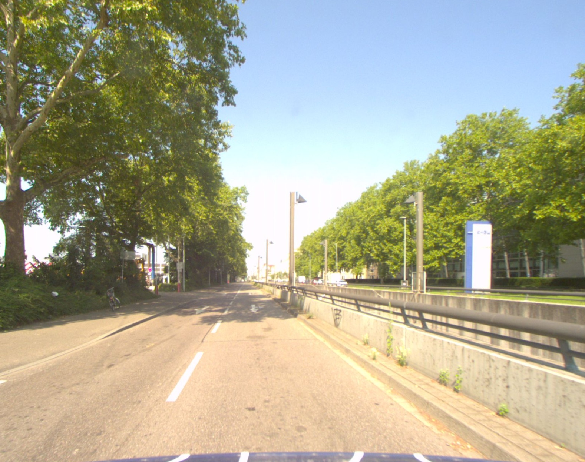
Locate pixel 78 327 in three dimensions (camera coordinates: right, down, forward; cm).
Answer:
(-718, 317, 1008)

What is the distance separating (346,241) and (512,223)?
47.9 metres

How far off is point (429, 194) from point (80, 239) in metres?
38.2

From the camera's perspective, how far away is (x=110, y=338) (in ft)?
29.6

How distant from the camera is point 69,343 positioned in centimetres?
805

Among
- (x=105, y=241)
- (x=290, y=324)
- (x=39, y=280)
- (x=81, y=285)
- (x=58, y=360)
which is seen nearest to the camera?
(x=58, y=360)

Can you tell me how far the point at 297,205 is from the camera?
2126cm

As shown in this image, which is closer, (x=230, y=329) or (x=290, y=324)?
(x=230, y=329)

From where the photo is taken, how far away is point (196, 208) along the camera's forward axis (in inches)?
1462

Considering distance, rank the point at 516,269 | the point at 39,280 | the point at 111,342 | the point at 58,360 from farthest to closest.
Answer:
the point at 516,269
the point at 39,280
the point at 111,342
the point at 58,360

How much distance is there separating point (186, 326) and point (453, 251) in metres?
29.7

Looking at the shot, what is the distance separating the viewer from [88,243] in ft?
60.2

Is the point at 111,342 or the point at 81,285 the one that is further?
the point at 81,285

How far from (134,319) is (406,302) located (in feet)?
55.8

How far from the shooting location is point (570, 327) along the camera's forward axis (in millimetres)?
11745

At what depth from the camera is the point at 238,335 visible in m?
9.70

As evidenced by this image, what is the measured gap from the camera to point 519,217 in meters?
30.1

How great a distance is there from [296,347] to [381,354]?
244 centimetres

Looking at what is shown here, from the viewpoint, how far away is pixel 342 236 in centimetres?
7773

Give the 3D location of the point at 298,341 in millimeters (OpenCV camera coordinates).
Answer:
(132, 2986, 8928)

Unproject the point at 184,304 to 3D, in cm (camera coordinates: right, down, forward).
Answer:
(-700, 468, 2052)

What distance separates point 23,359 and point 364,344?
293 inches

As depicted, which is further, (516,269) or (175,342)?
(516,269)
